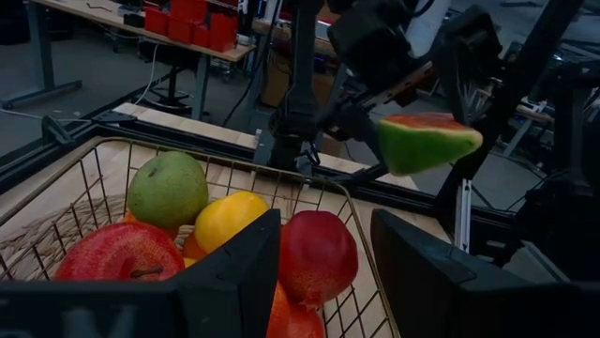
(1) How wide must the gripper open to fit around the green pear at column 167, row 193?
[a] 7.2 cm [b] 20.1 cm [c] 4.3 cm [d] 12.0 cm
Solution: [a]
(2) Looking at this photo, what's the depth of the lemon at column 228, row 215?
[a] 13.4 cm [b] 57.1 cm [c] 118.0 cm [d] 27.6 cm
Solution: [d]
(3) Please determine how far apart the green pear at column 167, row 193 and the lemon at column 228, row 215 are.
[a] 14.7 cm [b] 6.0 cm [c] 9.4 cm [d] 23.0 cm
Solution: [b]
(4) What depth does the camera see the slice at column 426, row 140 at?
[a] 6.5 cm [b] 36.3 cm [c] 20.5 cm [d] 11.5 cm
Solution: [c]
